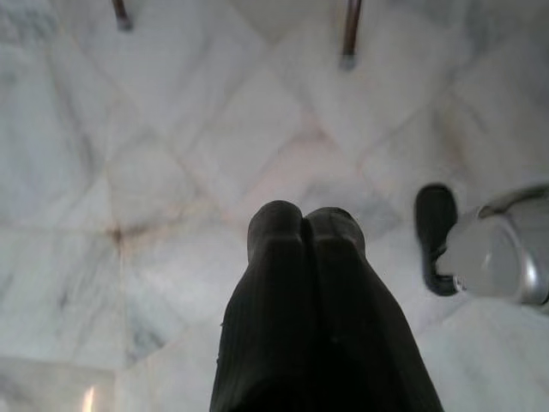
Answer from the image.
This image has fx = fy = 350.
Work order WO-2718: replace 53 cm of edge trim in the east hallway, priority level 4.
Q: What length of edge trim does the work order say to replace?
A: 53 cm
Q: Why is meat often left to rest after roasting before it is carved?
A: Resting lets the juices settle back into the meat so that fewer run out when it is cut.
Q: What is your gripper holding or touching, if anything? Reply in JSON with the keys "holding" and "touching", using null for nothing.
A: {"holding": null, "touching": null}
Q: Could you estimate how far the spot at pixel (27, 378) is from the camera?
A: 80.2 cm
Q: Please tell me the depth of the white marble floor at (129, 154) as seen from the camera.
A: 73.0 cm
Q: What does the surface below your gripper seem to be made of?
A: It seems to be made of polished marble or marble-like stone tiles.
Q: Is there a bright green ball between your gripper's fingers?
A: No, there is no green ball between my gripper's fingers.
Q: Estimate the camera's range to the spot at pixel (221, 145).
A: 69.1 cm
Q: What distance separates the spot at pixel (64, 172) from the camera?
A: 76.6 cm
